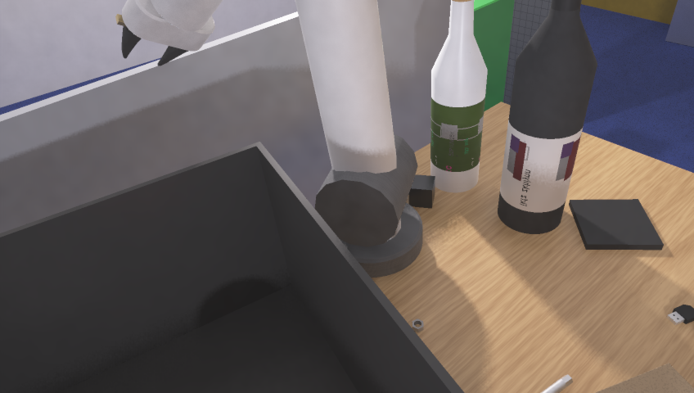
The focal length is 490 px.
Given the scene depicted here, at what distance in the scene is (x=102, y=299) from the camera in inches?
20.23

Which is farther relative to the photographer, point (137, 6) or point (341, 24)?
point (137, 6)

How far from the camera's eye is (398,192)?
0.580 meters

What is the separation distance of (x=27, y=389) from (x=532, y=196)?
0.634m

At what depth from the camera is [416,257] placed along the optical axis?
0.654m

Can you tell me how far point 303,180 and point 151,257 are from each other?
1.414ft

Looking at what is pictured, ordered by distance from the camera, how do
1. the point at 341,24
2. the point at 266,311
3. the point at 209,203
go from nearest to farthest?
the point at 341,24 < the point at 209,203 < the point at 266,311

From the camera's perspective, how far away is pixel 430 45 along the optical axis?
978mm

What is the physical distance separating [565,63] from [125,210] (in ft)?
1.583

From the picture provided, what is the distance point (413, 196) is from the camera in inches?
28.87

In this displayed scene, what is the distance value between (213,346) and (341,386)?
0.542ft

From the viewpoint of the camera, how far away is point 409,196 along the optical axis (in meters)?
0.734

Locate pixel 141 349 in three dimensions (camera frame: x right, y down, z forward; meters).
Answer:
(-0.243, 0.180, 0.575)

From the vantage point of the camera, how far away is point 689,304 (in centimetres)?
56.2

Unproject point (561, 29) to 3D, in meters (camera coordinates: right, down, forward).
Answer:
(0.230, -0.180, 0.522)

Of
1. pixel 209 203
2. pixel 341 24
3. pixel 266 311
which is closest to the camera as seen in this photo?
pixel 341 24

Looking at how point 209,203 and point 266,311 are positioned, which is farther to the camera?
point 266,311

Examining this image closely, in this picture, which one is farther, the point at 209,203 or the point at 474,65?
the point at 474,65

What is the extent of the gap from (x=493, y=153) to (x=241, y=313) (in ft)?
1.630

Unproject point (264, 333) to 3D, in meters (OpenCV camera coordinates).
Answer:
(-0.099, 0.165, 0.585)

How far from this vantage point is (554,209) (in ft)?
2.133

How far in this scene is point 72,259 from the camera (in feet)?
1.556

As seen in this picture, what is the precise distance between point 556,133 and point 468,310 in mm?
234
